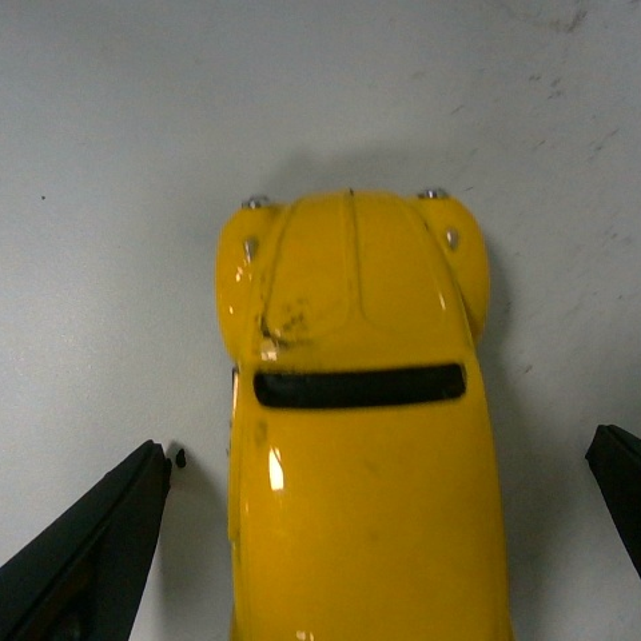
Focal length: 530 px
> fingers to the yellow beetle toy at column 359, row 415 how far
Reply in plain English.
The Euclidean distance from the gripper fingertips to the yellow beetle toy at column 359, row 415 is 25 millimeters.
